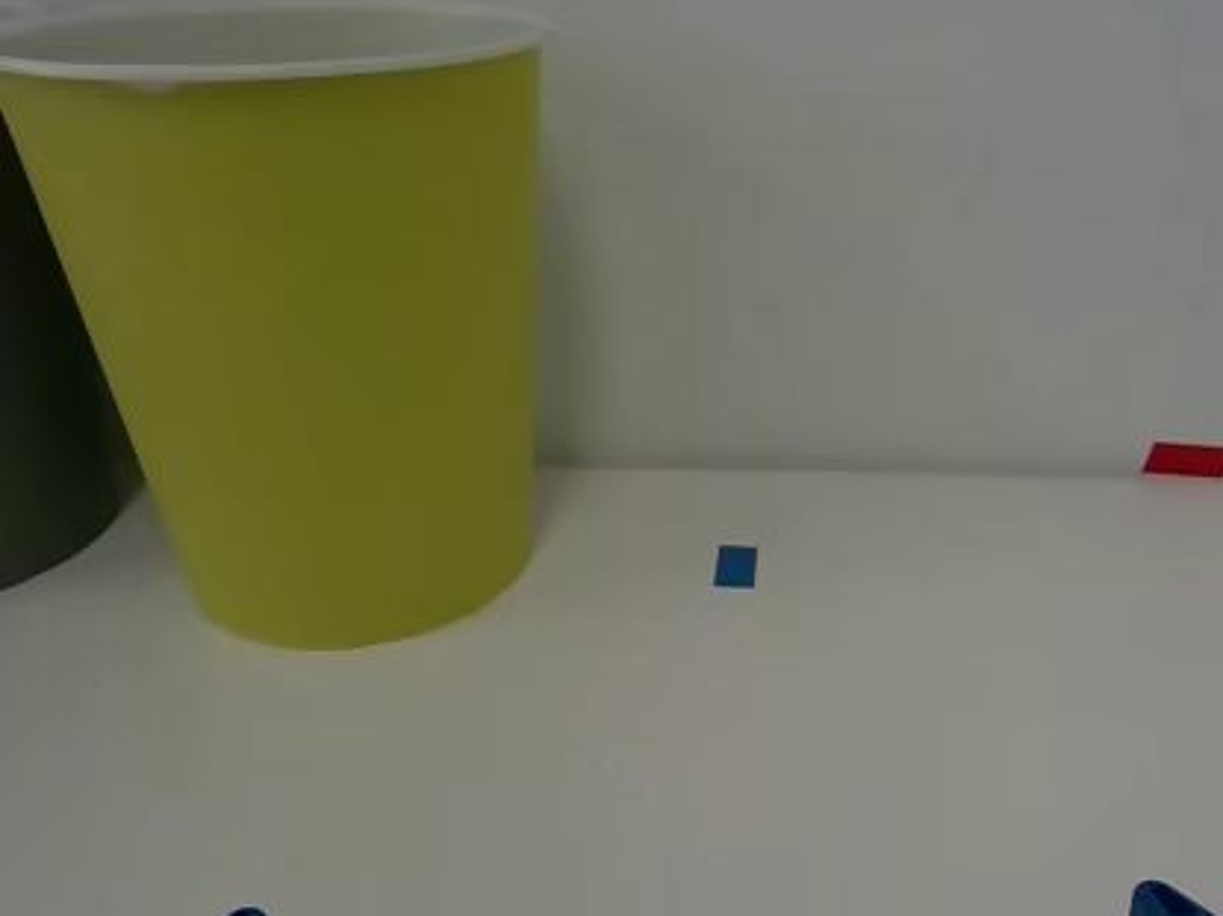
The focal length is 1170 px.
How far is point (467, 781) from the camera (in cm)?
42.4
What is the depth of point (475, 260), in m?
0.438
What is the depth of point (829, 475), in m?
0.641
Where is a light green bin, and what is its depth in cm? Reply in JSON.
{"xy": [322, 346], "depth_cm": 41.6}
